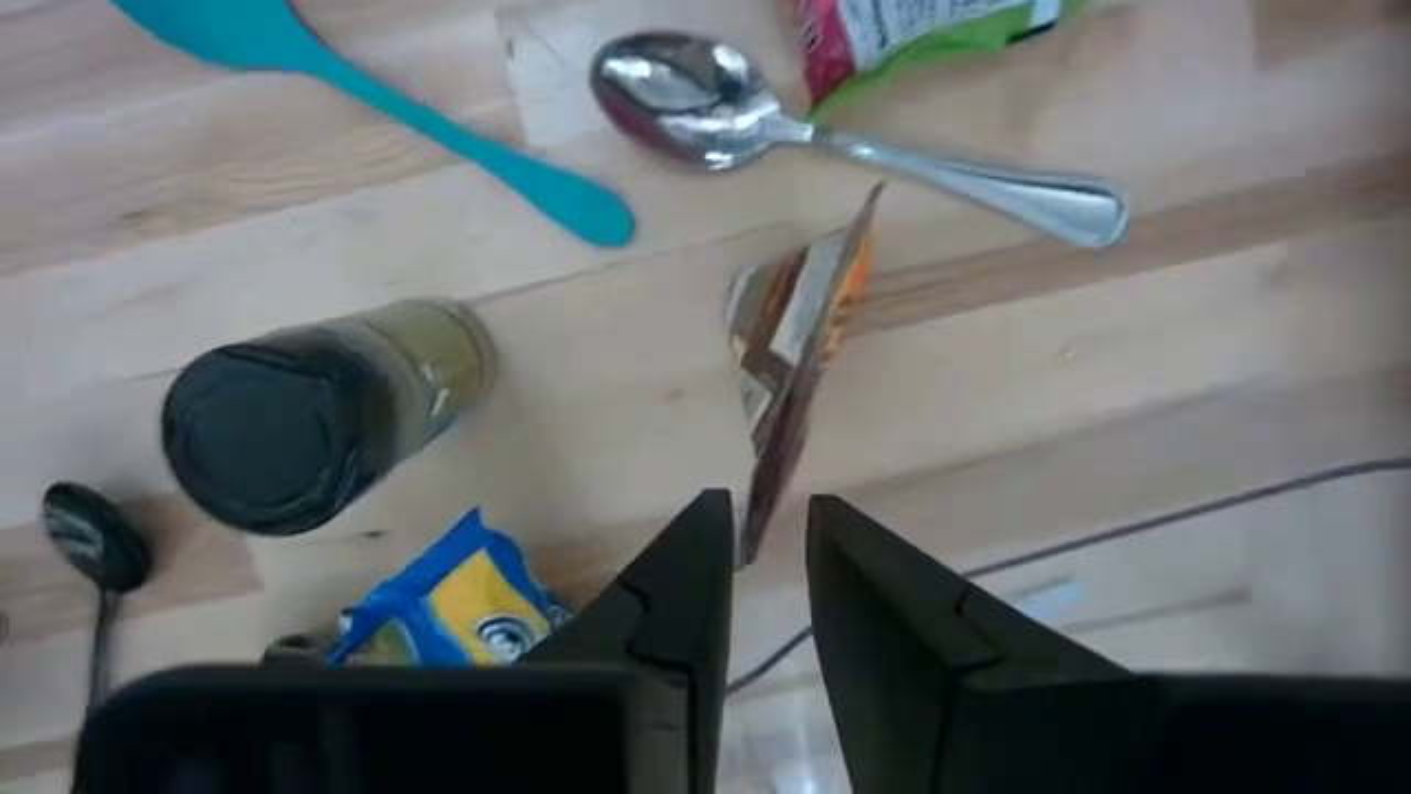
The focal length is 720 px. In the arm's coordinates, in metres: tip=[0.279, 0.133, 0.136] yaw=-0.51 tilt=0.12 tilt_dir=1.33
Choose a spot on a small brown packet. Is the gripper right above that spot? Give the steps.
Small brown packet: pixel (796, 294)
Going straight down, the gripper lands at: (756, 387)
Error right in the picture ≈ 0.011 m
Error up in the picture ≈ 0.025 m
Picture right, in the arm's axes = (cos(yaw), sin(yaw)) = (cos(-0.51), sin(-0.51)) = (0.873, -0.488)
Picture up, in the arm's axes = (-sin(yaw), cos(yaw)) = (0.488, 0.873)
Move = error right × picture right + error up × picture up = 0.011 × (0.873, -0.488) + 0.025 × (0.488, 0.873) = (0.022, 0.016) m
Target = tip + move = (0.279, 0.133) + (0.022, 0.016) = (0.301, 0.149) m
Length of the move = √(0.022² + 0.016²) = 0.027 m
Lined up (within 0.02 m)? 0.027 ≥ 0.02, so no
